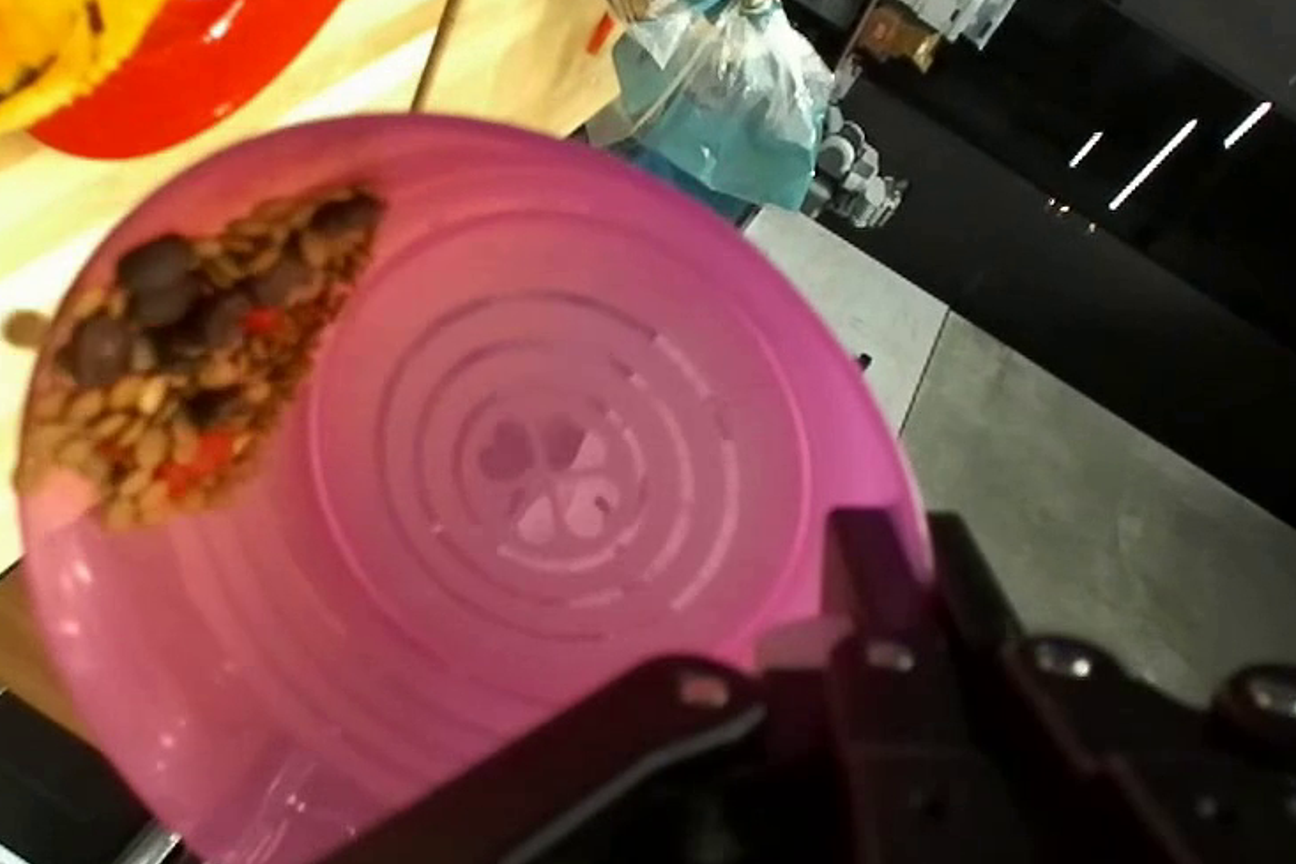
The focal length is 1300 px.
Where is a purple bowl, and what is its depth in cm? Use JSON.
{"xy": [575, 439], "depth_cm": 18.8}
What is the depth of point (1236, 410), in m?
5.741
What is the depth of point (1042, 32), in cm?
503.8
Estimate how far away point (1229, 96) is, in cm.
494.4
